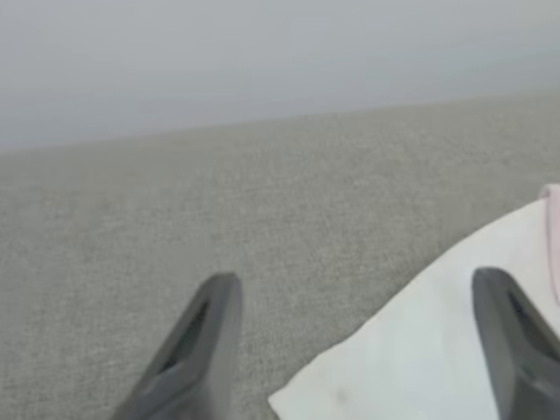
Query: Give me the depth of the spot at pixel 293,221. In cm, please.
Result: 27.6 centimetres.
Query: What distance separates the spot at pixel 274,218 from the camera (cm)?
Result: 27.9 centimetres.
Query: I need to know if the spot at pixel 129,226 is closer than 60 centimetres to the camera. Reply YES or NO.
Result: YES.
Query: I need to know: is the spot at pixel 70,196 over 70 centimetres from the camera? Reply YES or NO.
Result: NO.
Query: Checking: how far is the spot at pixel 473,371 from my camera right now (cm)?
Result: 20.7 centimetres.
